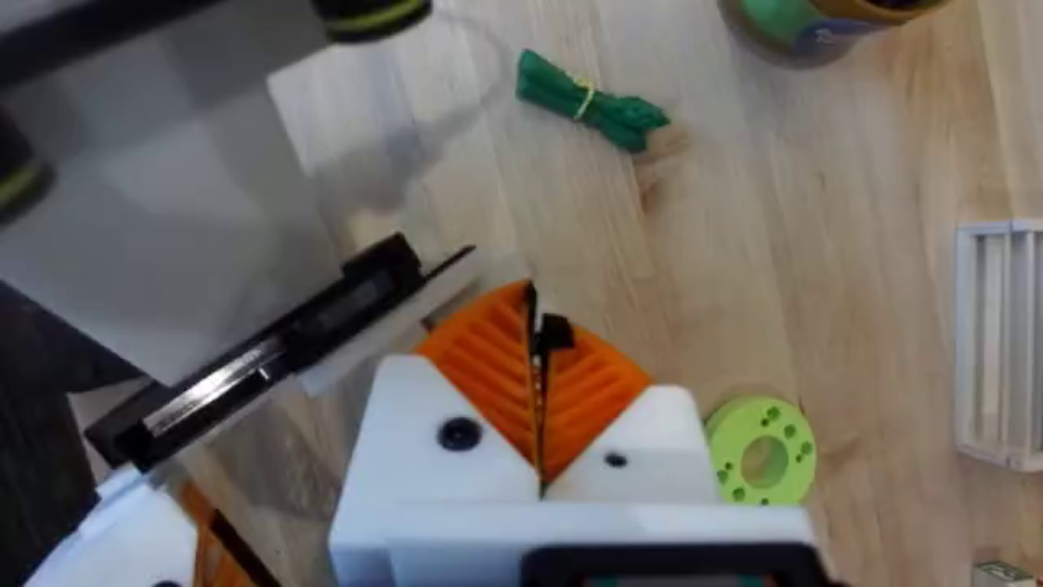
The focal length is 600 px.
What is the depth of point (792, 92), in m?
0.434
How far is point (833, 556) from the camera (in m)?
0.454
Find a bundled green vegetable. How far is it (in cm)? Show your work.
Pixel: (624, 116)
Edges: (518, 68), (647, 131)
Size in the image = sqrt((647 - 518)**2 + (131 - 68)**2) = 144 px
Physical size ~ 9.1 cm
Distance from the camera = focal length * physical size / size in the image = 600 * 9.1 / 144 = 37.9 cm
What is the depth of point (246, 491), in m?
0.353
